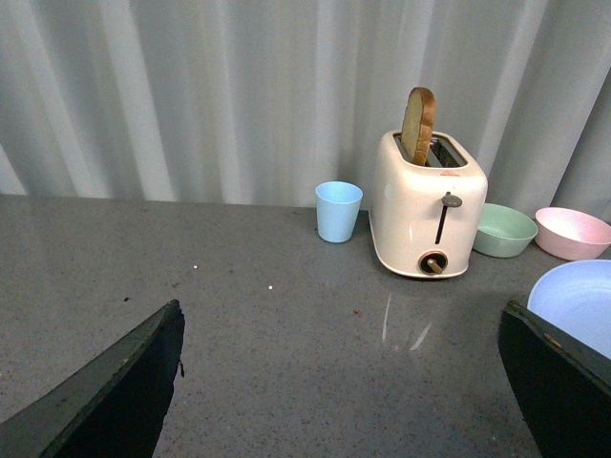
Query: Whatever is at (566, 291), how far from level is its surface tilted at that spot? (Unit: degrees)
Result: 55
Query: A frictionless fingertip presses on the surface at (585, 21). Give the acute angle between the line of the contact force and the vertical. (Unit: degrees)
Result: 89
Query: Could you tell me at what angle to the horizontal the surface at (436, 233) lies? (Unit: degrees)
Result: 86
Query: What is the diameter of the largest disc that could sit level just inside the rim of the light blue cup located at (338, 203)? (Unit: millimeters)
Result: 75
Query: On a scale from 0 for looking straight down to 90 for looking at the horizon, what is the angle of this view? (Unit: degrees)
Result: 60
